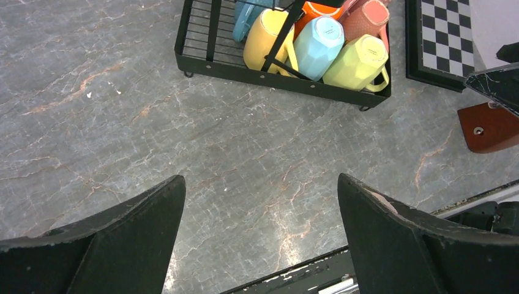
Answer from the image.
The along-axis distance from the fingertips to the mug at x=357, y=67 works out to 30.5 cm.
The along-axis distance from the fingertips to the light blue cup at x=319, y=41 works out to 31.8 cm.
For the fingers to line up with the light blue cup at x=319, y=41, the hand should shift 9.4 cm right.
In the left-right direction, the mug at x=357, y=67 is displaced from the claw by 16.2 cm right.
